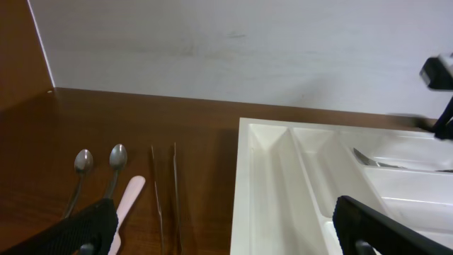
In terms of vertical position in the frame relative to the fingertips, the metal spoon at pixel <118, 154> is further up.
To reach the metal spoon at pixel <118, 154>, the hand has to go left.
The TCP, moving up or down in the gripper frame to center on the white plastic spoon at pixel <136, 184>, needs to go 14.8 centimetres down.
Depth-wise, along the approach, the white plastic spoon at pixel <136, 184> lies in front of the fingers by 19.2 centimetres.
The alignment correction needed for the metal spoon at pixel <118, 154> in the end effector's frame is 17.7 centimetres left and 13.1 centimetres down.
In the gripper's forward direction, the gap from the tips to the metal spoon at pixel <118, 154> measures 24.4 centimetres.
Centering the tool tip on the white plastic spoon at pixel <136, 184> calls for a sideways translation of 13.3 centimetres left.
